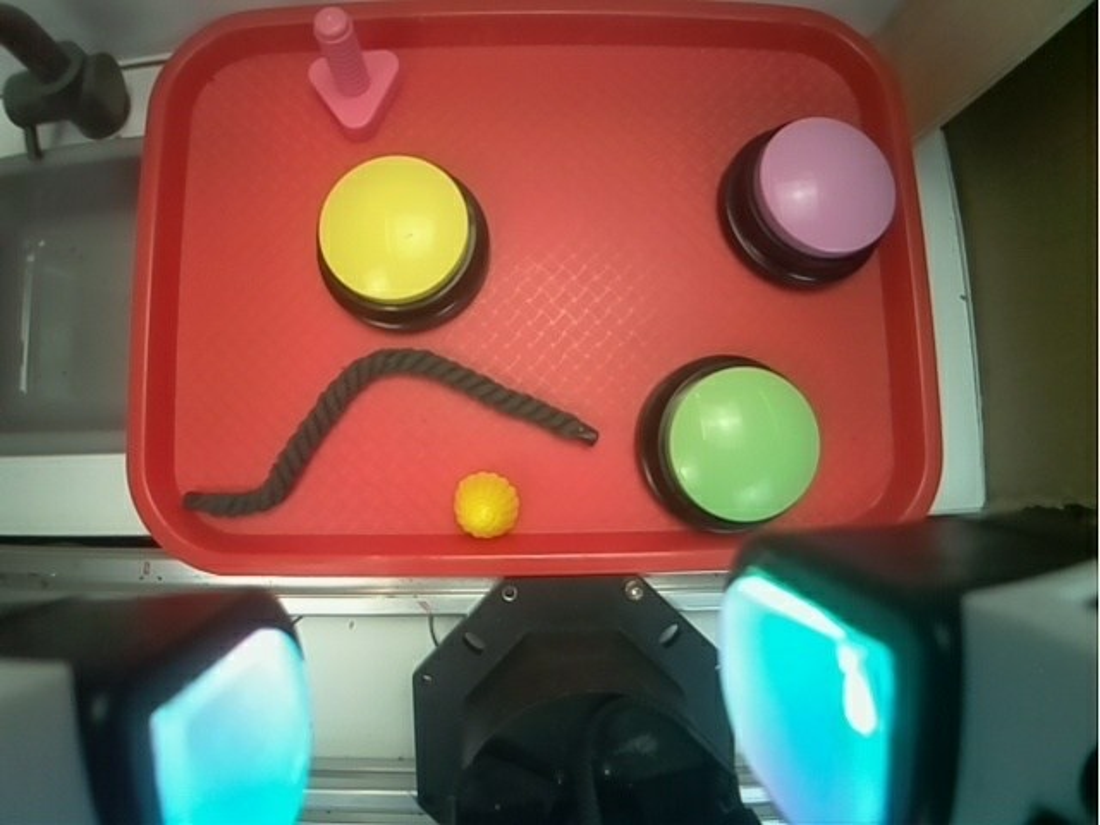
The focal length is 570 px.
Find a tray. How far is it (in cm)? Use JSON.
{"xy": [593, 121], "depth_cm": 29.6}
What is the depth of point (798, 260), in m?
0.274
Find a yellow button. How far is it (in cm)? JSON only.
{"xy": [396, 215], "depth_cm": 25.6}
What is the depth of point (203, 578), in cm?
28.3
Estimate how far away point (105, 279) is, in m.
0.298
